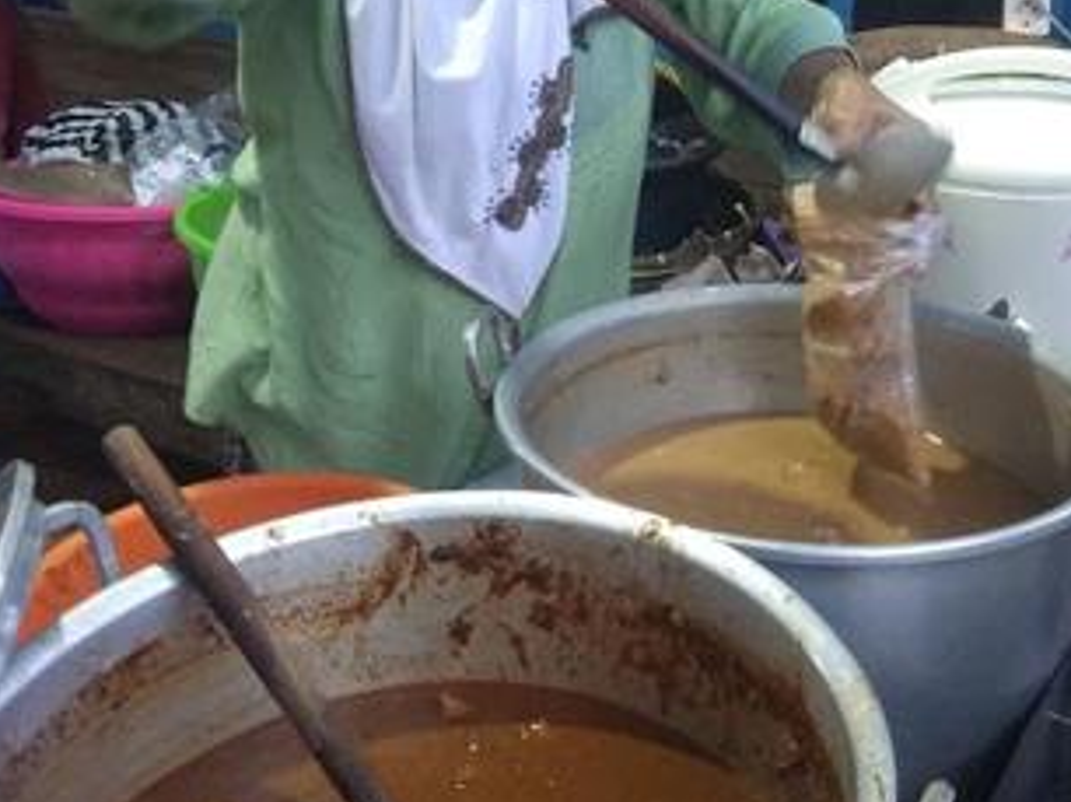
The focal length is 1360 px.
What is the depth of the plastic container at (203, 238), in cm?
225.8
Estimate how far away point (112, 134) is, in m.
2.672
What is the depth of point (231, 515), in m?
1.062
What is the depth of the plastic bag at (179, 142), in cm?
260.7
